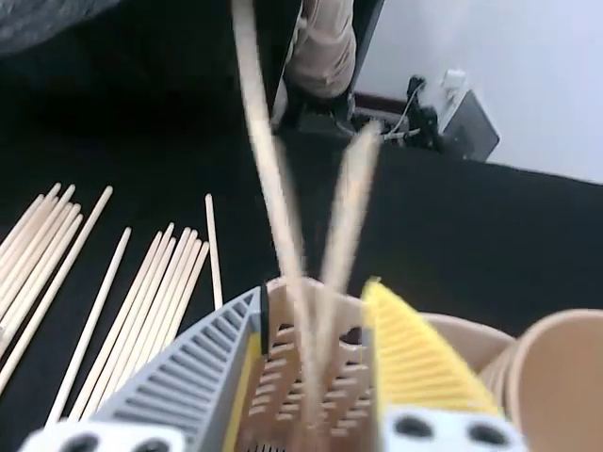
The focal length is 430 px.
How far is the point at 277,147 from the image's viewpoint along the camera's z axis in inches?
17.37

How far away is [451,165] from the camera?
48.1 centimetres

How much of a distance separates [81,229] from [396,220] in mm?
272

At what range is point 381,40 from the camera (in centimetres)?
137.4

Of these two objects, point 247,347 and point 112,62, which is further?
point 112,62

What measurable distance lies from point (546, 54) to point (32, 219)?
1139 mm

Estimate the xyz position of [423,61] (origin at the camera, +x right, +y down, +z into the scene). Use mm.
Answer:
(445, -534, 1447)

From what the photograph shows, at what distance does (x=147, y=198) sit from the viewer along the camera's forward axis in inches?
14.34

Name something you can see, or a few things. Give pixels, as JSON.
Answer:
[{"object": "basket", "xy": [283, 396]}]

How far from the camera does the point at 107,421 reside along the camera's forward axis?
76 mm

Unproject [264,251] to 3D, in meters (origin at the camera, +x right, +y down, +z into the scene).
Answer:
(-0.022, 0.026, 0.352)

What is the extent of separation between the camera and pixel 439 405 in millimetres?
83

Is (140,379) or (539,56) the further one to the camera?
(539,56)

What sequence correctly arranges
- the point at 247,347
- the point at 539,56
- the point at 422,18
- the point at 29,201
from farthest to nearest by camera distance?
the point at 422,18
the point at 539,56
the point at 29,201
the point at 247,347

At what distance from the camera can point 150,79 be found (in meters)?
0.411

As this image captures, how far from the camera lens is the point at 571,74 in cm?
96.3

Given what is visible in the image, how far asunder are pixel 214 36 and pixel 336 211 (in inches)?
7.67

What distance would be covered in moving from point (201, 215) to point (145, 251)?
57 millimetres
